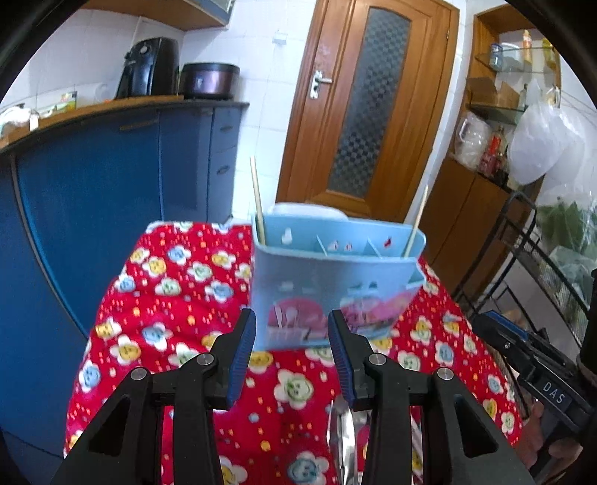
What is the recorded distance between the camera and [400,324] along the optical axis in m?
0.31

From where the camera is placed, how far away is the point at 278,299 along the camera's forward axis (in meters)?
0.19

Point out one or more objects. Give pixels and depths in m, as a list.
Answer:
- white plastic tub [298,207]: 0.363 m
- pale blue plastic utensil caddy [335,291]: 0.190 m
- shiny metal utensil [345,440]: 0.155 m

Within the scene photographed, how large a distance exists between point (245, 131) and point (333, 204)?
2.355ft

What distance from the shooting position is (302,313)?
0.664 feet

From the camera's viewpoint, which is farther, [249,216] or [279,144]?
[249,216]

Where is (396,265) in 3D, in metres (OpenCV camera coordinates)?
(0.090, 0.009, 0.188)

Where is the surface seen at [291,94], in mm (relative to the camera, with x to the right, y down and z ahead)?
(-13, -905, 1072)

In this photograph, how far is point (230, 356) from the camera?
8.4 centimetres

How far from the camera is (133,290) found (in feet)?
0.86

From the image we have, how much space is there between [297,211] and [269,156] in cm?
109.1

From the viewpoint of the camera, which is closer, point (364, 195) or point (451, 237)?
point (451, 237)

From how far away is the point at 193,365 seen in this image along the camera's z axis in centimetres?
7.5

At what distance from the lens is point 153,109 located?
1.489 feet

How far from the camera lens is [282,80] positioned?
1.02 metres

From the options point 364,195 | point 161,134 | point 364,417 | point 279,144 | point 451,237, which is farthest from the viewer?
point 364,195

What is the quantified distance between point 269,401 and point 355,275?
0.464 feet

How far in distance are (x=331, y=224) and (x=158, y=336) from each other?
0.748ft
